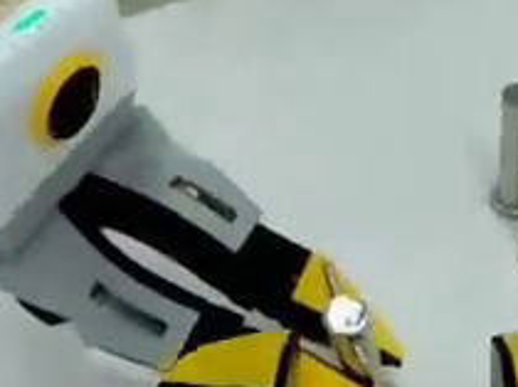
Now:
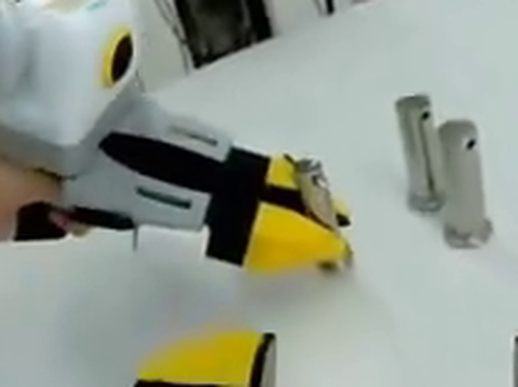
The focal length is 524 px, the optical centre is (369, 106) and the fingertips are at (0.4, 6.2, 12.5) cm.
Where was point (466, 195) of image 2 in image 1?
out of view
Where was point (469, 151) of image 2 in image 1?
out of view
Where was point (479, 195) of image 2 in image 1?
out of view
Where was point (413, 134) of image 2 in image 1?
[516, 130]
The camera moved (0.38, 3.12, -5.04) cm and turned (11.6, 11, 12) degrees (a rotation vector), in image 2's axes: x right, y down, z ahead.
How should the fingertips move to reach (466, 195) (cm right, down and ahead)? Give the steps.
Match in image 1: out of view, so can't triangulate
Estimated depth ≈ 24.7 cm
Right of the camera ≈ 4.7 cm
Down from the camera ≈ 4.3 cm
From the fingertips = (right, down, depth) - fingertips = (4.7, 4.3, 24.7) - (0.4, 6.2, 12.5) = (4.3, -1.9, 12.2) cm
Would closing now pinch that exact spot? no
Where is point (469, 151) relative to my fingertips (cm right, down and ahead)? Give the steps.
Match in image 1: out of view, so can't triangulate
Estimated depth ≈ 23.6 cm
Right of the camera = (x - centre x) · depth / focal length = (469 - 369) · 23.6 / 524 = 4.5 cm
Down from the camera = (y - centre y) · depth / focal length = (151 - 106) · 23.6 / 524 = 2.0 cm
From the fingertips = (right, down, depth) - fingertips = (4.5, 2.0, 23.6) - (0.4, 6.2, 12.5) = (4.1, -4.2, 11.1) cm
Would closing now pinch that exact spot? no
